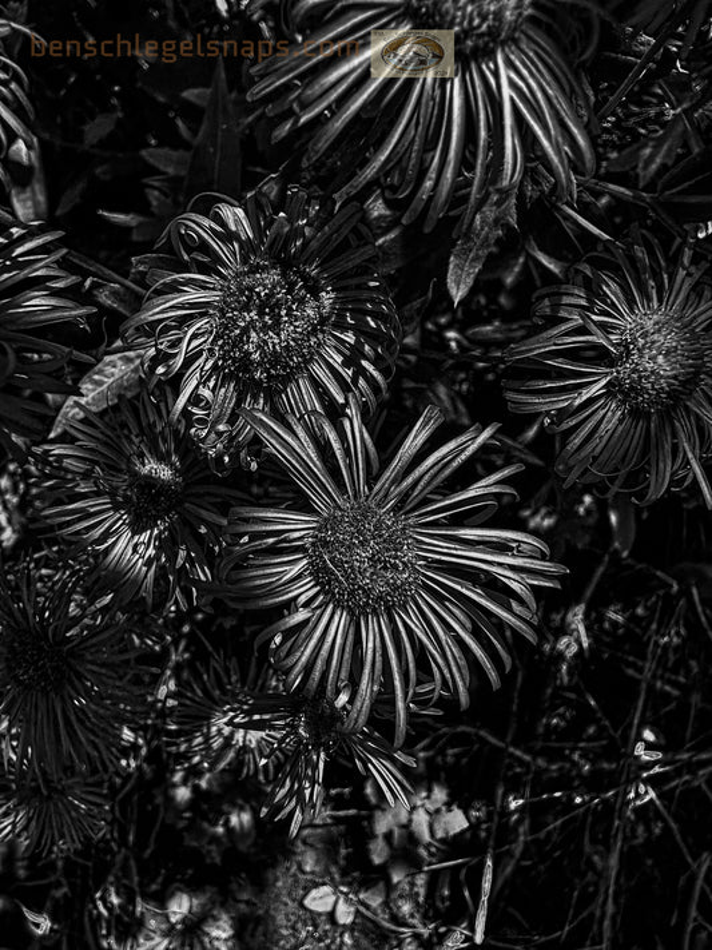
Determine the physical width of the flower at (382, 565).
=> 4.3 centimetres or so.
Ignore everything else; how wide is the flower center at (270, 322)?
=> I'd put it at 1.7 centimetres.
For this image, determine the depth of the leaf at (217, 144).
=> Around 17.7 centimetres.
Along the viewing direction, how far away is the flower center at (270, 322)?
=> Roughly 18.6 centimetres.
